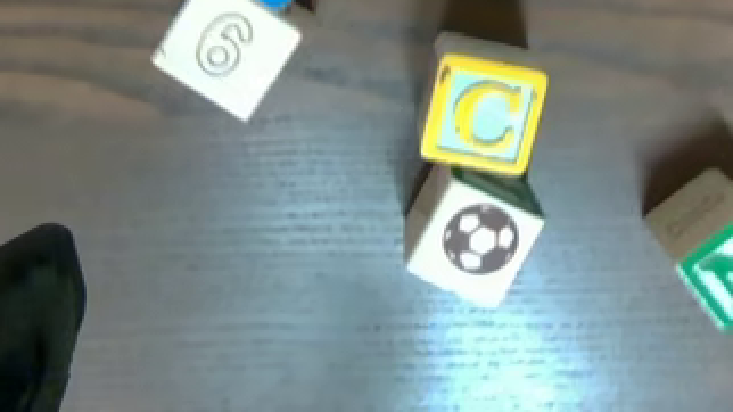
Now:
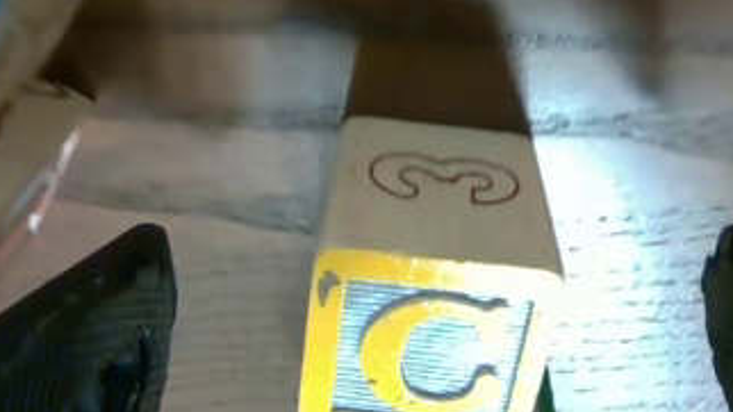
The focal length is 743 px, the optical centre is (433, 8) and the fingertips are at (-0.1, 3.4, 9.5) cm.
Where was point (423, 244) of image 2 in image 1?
[487, 60]
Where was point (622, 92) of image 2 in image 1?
[575, 31]
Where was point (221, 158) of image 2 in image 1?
[372, 55]
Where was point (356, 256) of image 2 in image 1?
[459, 58]
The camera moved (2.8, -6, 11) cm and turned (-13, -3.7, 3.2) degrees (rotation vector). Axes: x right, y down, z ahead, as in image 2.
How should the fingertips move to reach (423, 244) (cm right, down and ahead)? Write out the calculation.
In image 1: (487, 60)
Lens distortion: small
Without the rotation = (487, 60) rotated by (13, 3.7, -3.2) degrees = (535, -114)
Shift in y = -114 − 244 = -358 px
Pixels from centre = -114 − 8 = -122 px
Depth = (focal length × move down − pixels from centre × move ahead) ÷ shift = (743 × (-6) − (-122) × 11) ÷ (-358) = (-4458 − (-1342)) ÷ (-358) = -3116 ÷ (-358) = 8.7 cm
Right of the camera = (x − centre x) × depth ÷ focal length = (423 − 433) × 8.7 ÷ 743 = -0.1 cm
Down from the camera = (y − centre y) × depth ÷ focal length = (244 − 8) × 8.7 ÷ 743 = 2.8 cm
Offset = (right, down, depth) − fingertips = (-0.1, 2.8, 8.7) − (-0.1, 3.4, 9.5) = (0.0, -0.6, -0.8) cm
If I closed now, would that point be between the fingertips? yes
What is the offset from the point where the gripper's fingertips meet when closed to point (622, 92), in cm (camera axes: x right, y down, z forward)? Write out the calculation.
In image 1: (575, 31)
Lens distortion: small
Without the rotation = (575, 31) rotated by (13, 3.7, -3.2) degrees = (625, -150)
Shift in y = -150 − 92 = -242 px
Pixels from centre = -150 − 8 = -158 px
Depth = (focal length × move down − pixels from centre × move ahead) ÷ shift = (743 × (-6) − (-158) × 11) ÷ (-242) = (-4458 − (-1738)) ÷ (-242) = -2720 ÷ (-242) = 11.2 cm
Right of the camera = (x − centre x) × depth ÷ focal length = (622 − 433) × 11.2 ÷ 743 = 2.8 cm
Down from the camera = (y − centre y) × depth ÷ focal length = (92 − 8) × 11.2 ÷ 743 = 1.3 cm
Offset = (right, down, depth) − fingertips = (2.8, 1.3, 11.2) − (-0.1, 3.4, 9.5) = (2.9, -2.1, 1.7) cm
If I closed now, would that point be between the fingertips? no
